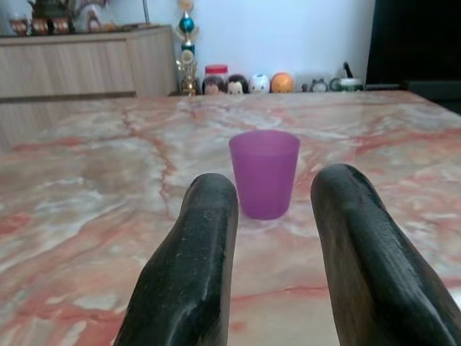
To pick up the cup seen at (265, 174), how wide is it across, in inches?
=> 2.5 inches
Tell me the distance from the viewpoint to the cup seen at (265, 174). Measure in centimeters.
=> 33.4 centimeters
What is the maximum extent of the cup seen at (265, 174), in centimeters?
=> 9.7 centimeters
